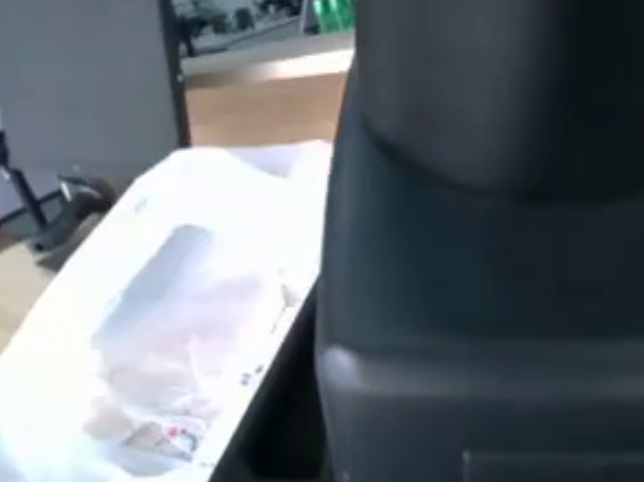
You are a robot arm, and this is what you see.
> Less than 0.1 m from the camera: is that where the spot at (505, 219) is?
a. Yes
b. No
a. Yes
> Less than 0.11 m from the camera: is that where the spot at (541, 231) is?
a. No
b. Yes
b. Yes
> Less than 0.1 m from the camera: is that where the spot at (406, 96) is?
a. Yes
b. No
a. Yes
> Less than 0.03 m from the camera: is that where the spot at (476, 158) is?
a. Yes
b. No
b. No
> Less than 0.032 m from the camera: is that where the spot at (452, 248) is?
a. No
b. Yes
a. No
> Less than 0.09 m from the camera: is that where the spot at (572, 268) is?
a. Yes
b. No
a. Yes
